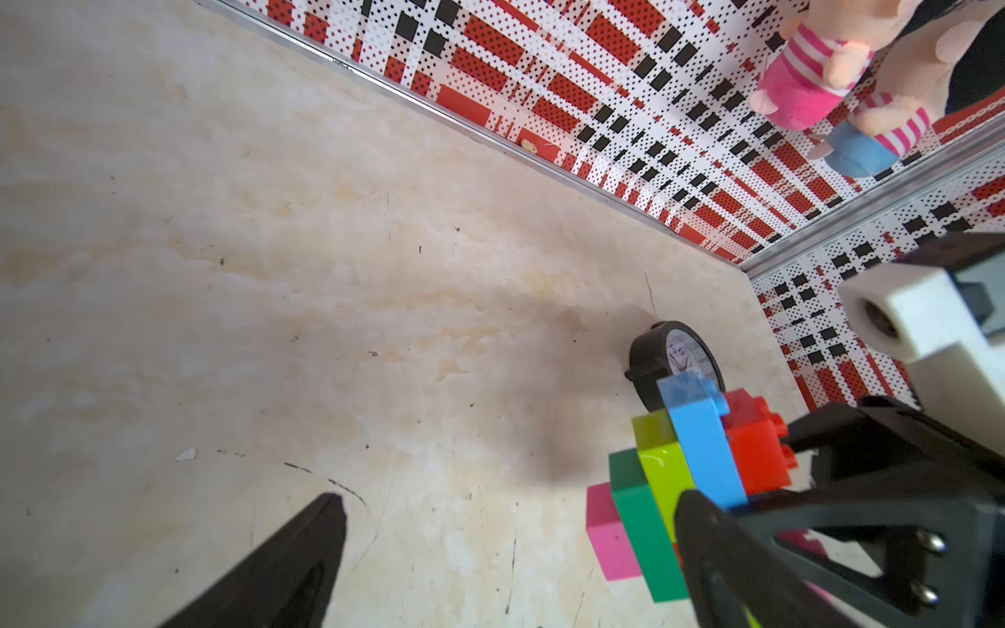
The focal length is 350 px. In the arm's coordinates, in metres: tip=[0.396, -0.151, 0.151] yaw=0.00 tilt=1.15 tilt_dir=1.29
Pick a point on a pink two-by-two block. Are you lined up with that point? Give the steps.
Pink two-by-two block: at (605, 528)
Going straight down, the gripper lands at: (370, 540)
Gap right in the picture ≈ 0.099 m
Gap up in the picture ≈ 0.004 m
Picture right, in the arm's axes = (cos(yaw), sin(yaw)) = (cos(0.00), sin(0.00)) = (1.000, 0.000)
Picture up, in the arm's axes = (-sin(yaw), cos(yaw)) = (0.000, 1.000)
Move = gap right × picture right + gap up × picture up = 0.099 × (1.000, 0.000) + 0.004 × (0.000, 1.000) = (0.099, 0.004) m
New position = tip + move = (0.396, -0.151) + (0.099, 0.004) = (0.495, -0.147) m
Distance to move = √(0.099² + 0.004²) = 0.099 m
Lined up (within 0.02 m)? 0.099 ≥ 0.02, so no
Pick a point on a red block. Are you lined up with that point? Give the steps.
Red block: at (755, 428)
Going straight down, the gripper lands at: (370, 540)
Gap right in the picture ≈ 0.116 m
Gap up in the picture ≈ 0.035 m
Picture right, in the arm's axes = (cos(yaw), sin(yaw)) = (cos(0.00), sin(0.00)) = (1.000, 0.000)
Picture up, in the arm's axes = (-sin(yaw), cos(yaw)) = (0.000, 1.000)
Move = gap right × picture right + gap up × picture up = 0.116 × (1.000, 0.000) + 0.035 × (0.000, 1.000) = (0.116, 0.035) m
New position = tip + move = (0.396, -0.151) + (0.116, 0.035) = (0.512, -0.116) m
Distance to move = √(0.116² + 0.035²) = 0.121 m
Lined up (within 0.02 m)? 0.121 ≥ 0.02, so no
